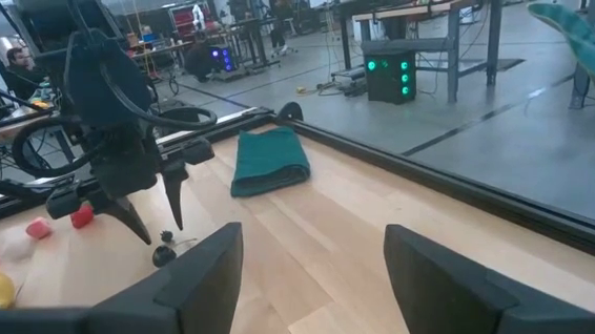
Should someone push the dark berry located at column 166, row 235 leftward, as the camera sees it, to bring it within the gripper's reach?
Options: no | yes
no
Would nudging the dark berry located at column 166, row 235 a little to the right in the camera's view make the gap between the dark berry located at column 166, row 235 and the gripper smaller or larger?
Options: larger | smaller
smaller
